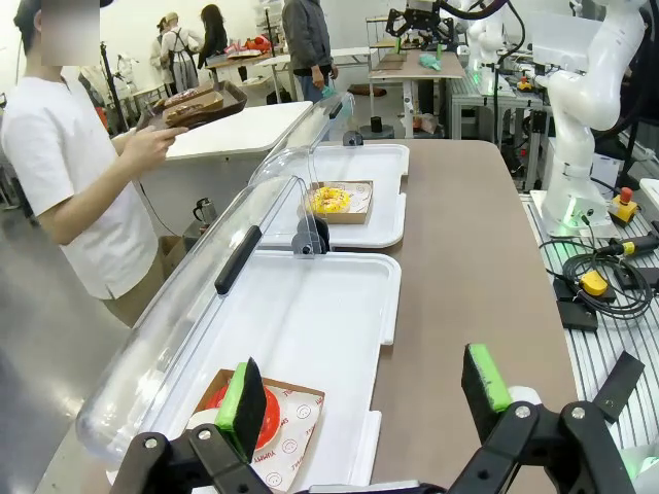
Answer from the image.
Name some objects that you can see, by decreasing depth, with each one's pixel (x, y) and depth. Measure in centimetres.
- silver thermos: [205, 211]; 171.5 cm
- white plastic tray: [384, 165]; 91.8 cm
- red emergency stop button: [626, 192]; 79.7 cm
- yellow donut: [324, 201]; 75.5 cm
- cardboard food tray: [332, 218]; 71.8 cm
- clear plastic cover: [328, 119]; 67.5 cm
- white plastic tray: [322, 322]; 52.7 cm
- cardboard food tray: [264, 460]; 36.8 cm
- clear plastic cover: [131, 394]; 28.2 cm

